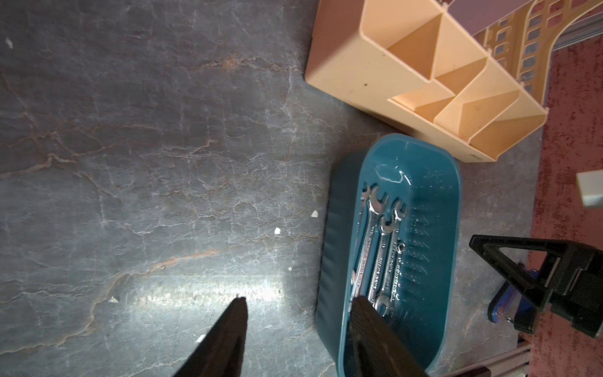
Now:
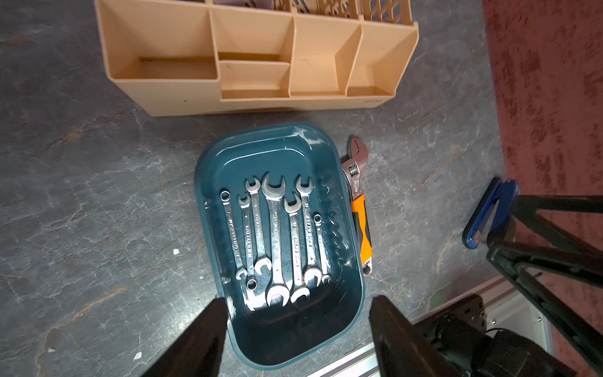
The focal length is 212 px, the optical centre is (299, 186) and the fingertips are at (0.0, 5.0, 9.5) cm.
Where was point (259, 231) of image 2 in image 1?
[356, 240]
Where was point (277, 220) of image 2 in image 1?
[372, 235]
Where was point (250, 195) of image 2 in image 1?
[361, 200]
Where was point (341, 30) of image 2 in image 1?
[500, 86]
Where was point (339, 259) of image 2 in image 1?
[411, 294]
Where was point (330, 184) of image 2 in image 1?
[427, 219]
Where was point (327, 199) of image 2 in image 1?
[417, 231]
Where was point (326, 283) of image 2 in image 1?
[389, 316]
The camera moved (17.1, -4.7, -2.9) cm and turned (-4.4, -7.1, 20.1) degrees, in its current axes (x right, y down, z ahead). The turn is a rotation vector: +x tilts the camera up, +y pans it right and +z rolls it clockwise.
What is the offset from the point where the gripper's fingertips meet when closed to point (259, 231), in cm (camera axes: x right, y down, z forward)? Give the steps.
Same point in image 1: (356, 240)
Lens distortion: small
With the camera's turn undone = (356, 240) rotated by (4.4, 7.1, -20.1) degrees = (397, 197)
Parallax in x = 397 - 259 = 138 px
Pixels from centre = 397 - 299 = 98 px
Depth = (focal length * move right - pixels from centre * move ahead) / parallax = (212 * 17.1 - 98 * (-2.9)) / 138 = (3625.2 - (-284.2)) / 138 = 3909.4 / 138 = 28.3 cm
Right of the camera ~ -5.4 cm
Down from the camera ~ 5.7 cm
Offset = (right, down, depth) - fingertips = (-5.4, 5.7, 28.3) - (0.0, 5.0, 9.5) = (-5.4, 0.7, 18.8) cm
If I closed now, would that point be between the fingertips? no
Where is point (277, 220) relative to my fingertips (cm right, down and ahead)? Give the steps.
Same point in image 1: (372, 235)
Lens distortion: small
With the camera's turn undone = (372, 235) rotated by (4.4, 7.1, -20.1) degrees = (412, 187)
Parallax in x = 412 - 277 = 135 px
Pixels from centre = 412 - 299 = 113 px
Depth = (focal length * move right - pixels from centre * move ahead) / parallax = (212 * 17.1 - 113 * (-2.9)) / 135 = (3625.2 - (-327.7)) / 135 = 3952.9 / 135 = 29.3 cm
Right of the camera ~ -3.1 cm
Down from the camera ~ 4.4 cm
Offset = (right, down, depth) - fingertips = (-3.1, 4.4, 29.3) - (0.0, 5.0, 9.5) = (-3.1, -0.6, 19.8) cm
If I closed now, would that point be between the fingertips? no
